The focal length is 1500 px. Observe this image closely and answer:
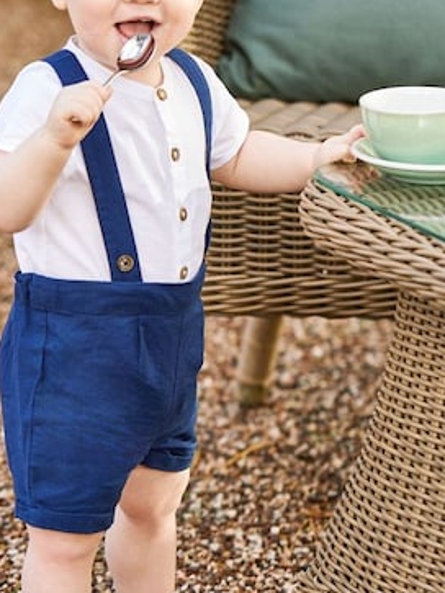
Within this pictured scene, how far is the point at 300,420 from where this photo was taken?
2.57m

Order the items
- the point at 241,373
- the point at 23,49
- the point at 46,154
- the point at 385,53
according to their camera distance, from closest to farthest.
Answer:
1. the point at 46,154
2. the point at 385,53
3. the point at 241,373
4. the point at 23,49

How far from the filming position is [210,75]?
5.69 feet

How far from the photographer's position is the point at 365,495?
1.71 meters

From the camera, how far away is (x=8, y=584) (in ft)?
6.67

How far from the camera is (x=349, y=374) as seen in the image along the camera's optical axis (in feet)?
9.09

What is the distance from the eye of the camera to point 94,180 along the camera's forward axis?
1.54 meters

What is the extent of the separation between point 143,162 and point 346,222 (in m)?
0.22

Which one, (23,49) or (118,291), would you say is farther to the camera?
(23,49)

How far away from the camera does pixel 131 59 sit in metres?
1.52

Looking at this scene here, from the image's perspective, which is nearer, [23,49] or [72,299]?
[72,299]

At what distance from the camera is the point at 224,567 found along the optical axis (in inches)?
82.8

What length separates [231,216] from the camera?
2.04 meters

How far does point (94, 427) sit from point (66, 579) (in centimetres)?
21

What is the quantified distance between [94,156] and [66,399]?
0.86ft

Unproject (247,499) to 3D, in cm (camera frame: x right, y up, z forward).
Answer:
(4, -31, 229)

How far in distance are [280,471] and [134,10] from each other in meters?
1.05

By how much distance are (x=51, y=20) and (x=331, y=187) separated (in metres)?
3.45

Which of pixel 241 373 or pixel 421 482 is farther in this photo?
pixel 241 373

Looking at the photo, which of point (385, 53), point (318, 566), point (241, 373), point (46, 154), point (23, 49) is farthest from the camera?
point (23, 49)

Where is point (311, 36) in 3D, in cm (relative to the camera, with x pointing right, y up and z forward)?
(13, 38, 221)

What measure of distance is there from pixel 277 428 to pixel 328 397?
170 millimetres

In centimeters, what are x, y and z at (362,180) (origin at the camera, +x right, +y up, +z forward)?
(15, 13, 162)
